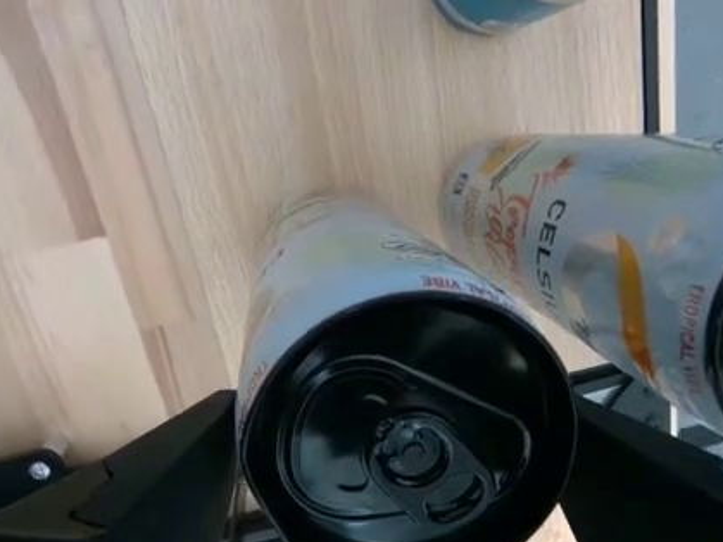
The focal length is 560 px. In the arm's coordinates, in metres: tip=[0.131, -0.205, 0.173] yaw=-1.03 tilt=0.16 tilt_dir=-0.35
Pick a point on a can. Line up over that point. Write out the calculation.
Can: pixel (408, 423)
Spot straight below the gripper: (399, 407)
Error right in the image ~ -0.004 m
Error up in the image ~ 0.006 m (measured in the arm's xy plane; from this camera angle, the point appears below the landing spot)
Image right, in the arm's axes = (cos(yaw), sin(yaw)) = (cos(-1.03), sin(-1.03)) = (0.515, -0.857)
Image up, in the arm's axes = (-sin(yaw), cos(yaw)) = (0.857, 0.515)
Move = error right * image right + error up * image up = -0.004 * (0.515, -0.857) + 0.006 * (0.857, 0.515) = (0.003, 0.007) m
Goal = tip + move = (0.131, -0.205) + (0.003, 0.007) = (0.134, -0.198) m
Length of the move = sqrt(0.003**2 + 0.007**2) = 0.008 m
Lined up before moving (within 0.02 m)? 0.008 < 0.02, so yes
